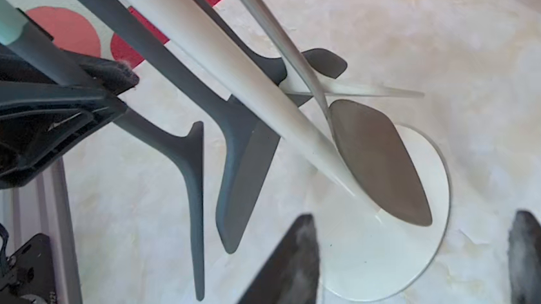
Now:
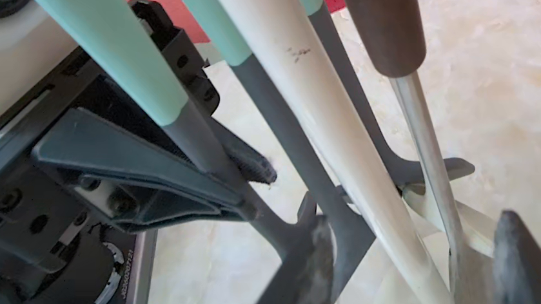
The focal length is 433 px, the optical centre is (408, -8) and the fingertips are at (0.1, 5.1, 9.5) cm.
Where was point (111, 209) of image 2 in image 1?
out of view
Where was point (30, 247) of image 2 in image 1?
out of view
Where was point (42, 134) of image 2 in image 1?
out of view
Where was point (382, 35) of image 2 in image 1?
out of view
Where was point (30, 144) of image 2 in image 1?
out of view
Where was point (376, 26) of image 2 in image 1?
out of view
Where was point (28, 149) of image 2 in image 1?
out of view
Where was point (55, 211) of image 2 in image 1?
out of view
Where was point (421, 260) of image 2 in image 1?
[305, 127]
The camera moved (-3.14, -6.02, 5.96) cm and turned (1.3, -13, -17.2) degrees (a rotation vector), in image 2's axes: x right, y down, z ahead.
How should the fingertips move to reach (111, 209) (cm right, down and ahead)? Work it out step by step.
Same point in image 1: out of view, so can't triangulate
Depth by eye ≈ 18.7 cm
Right of the camera ≈ -12.9 cm
Down from the camera ≈ 8.8 cm
From the fingertips = (right, down, depth) - fingertips = (-12.9, 8.8, 18.7) - (0.1, 5.1, 9.5) = (-13.0, 3.7, 9.2) cm
Between the fingers? no
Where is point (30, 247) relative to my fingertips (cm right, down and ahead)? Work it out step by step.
Same point in image 1: out of view, so can't triangulate
Depth by eye ≈ 17.1 cm
Right of the camera ≈ -15.0 cm
Down from the camera ≈ 9.4 cm
From the fingertips = (right, down, depth) - fingertips = (-15.0, 9.4, 17.1) - (0.1, 5.1, 9.5) = (-15.1, 4.3, 7.6) cm
Between the fingers? no
